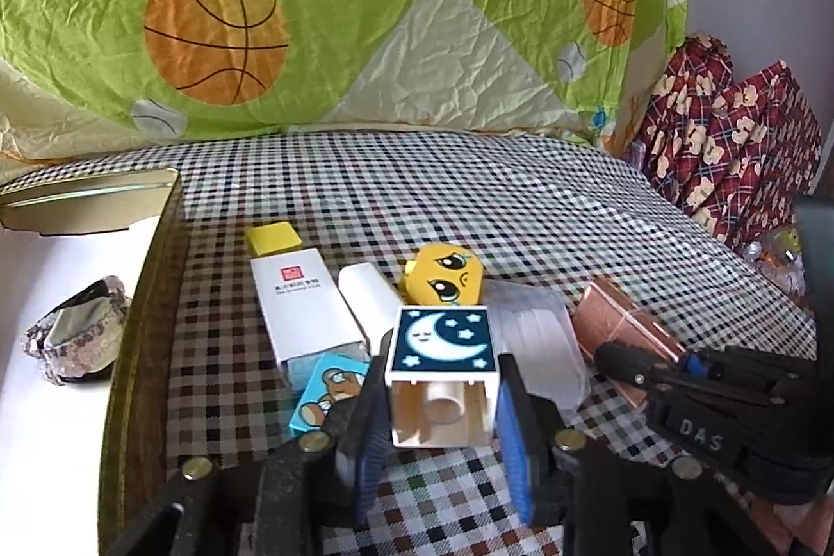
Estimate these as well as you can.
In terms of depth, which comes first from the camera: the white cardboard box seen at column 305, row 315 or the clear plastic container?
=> the white cardboard box
